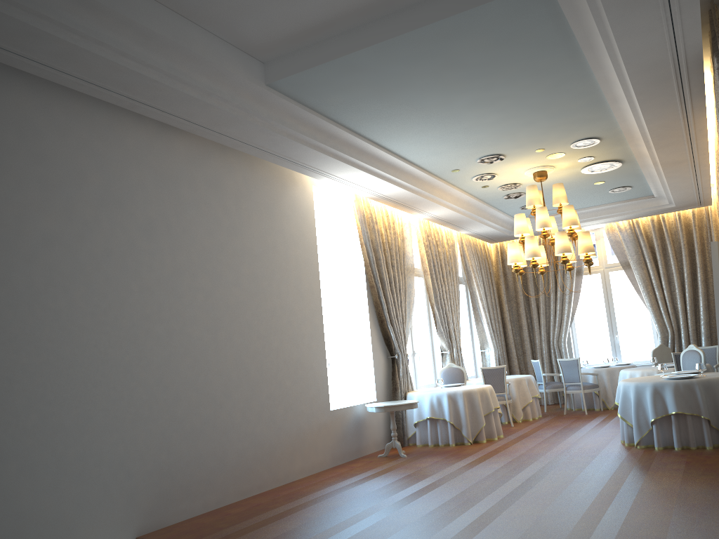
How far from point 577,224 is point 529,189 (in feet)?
3.20

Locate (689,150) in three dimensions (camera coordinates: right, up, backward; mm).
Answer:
(4885, 1760, -9207)

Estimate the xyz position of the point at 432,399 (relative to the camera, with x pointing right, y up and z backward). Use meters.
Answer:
(1.15, -2.05, -9.80)

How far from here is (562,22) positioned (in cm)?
570

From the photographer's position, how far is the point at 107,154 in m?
6.09

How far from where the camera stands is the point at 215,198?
7.36 metres

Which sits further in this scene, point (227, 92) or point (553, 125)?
point (553, 125)

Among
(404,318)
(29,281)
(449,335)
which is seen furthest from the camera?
(449,335)

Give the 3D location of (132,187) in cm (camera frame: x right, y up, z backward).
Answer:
(-230, 83, -630)

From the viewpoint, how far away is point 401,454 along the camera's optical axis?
8990 mm

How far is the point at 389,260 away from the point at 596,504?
594cm

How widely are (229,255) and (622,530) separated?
16.3 feet

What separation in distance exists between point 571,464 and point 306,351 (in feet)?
11.9

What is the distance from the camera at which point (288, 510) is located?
6263mm

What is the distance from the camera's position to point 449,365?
11.6 meters

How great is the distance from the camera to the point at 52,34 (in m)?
4.70

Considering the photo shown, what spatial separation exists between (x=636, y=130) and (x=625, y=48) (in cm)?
321

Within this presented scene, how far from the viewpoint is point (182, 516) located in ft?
20.4

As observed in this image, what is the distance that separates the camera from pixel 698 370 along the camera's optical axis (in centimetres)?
805

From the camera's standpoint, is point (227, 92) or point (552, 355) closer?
point (227, 92)

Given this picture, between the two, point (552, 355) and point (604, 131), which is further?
point (552, 355)

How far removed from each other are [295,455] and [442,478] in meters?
1.95

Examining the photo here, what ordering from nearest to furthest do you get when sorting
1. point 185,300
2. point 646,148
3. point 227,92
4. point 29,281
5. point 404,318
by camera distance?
point 29,281
point 227,92
point 185,300
point 646,148
point 404,318
